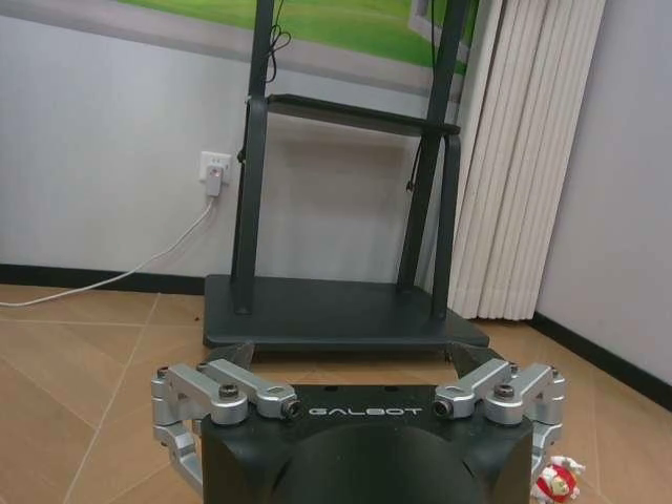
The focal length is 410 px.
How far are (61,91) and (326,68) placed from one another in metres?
0.707

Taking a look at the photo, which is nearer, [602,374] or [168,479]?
[168,479]

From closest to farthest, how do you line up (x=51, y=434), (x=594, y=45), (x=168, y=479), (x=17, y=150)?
(x=168, y=479), (x=51, y=434), (x=17, y=150), (x=594, y=45)

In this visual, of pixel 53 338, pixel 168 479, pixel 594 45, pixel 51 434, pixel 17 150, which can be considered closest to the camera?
pixel 168 479

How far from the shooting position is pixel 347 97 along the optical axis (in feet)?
3.998

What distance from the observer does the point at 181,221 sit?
1.206 meters

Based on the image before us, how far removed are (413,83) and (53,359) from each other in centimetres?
118.1

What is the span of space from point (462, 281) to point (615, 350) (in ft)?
1.464

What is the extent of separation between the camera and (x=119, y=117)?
3.610 feet

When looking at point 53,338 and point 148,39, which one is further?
point 148,39

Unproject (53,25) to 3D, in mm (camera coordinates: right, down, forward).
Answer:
(-691, -573, 1016)

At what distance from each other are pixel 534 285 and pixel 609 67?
2.252ft

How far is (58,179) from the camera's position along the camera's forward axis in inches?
43.55

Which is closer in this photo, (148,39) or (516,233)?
(148,39)

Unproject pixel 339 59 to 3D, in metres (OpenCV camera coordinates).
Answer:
(0.026, -0.570, 1.190)

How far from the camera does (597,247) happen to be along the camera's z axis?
1.198m

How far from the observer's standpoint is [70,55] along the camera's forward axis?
3.412 ft

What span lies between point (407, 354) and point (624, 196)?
747 mm

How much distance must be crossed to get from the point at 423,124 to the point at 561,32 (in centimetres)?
57.3

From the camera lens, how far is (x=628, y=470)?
0.733 meters

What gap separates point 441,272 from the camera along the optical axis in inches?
43.11

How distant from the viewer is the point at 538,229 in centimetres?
131.0

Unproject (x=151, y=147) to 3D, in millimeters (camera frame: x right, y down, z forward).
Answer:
(-497, -300, 1137)
